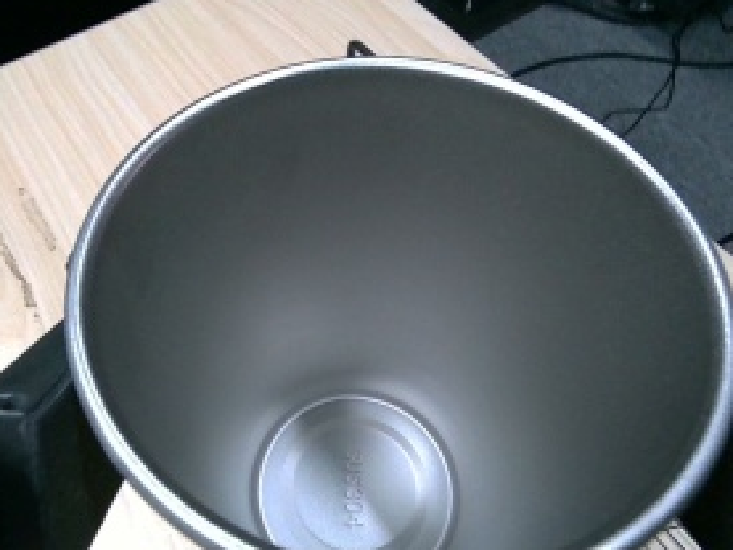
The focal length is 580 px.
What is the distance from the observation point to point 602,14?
1.430 meters

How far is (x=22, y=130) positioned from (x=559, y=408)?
1.277 feet

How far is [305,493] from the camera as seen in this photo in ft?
0.372

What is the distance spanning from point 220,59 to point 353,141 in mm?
347

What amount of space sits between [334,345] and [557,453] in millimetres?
48

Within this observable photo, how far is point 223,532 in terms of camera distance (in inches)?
2.08

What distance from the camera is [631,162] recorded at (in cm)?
8.3

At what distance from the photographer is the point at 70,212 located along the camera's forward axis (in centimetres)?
33.2

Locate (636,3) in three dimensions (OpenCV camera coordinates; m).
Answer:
(0.634, -0.641, 1.415)

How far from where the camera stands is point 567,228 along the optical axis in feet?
0.302

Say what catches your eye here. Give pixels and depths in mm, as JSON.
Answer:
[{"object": "cup", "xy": [355, 479], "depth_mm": 116}]

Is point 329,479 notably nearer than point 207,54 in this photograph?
Yes

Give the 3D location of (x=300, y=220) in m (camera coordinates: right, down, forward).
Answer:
(-0.012, -0.009, 0.099)

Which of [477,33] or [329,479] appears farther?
[477,33]

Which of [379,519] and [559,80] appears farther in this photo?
[559,80]

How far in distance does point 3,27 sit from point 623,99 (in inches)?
47.62

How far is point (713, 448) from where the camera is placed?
0.064 metres

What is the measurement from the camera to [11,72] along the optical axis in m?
0.387
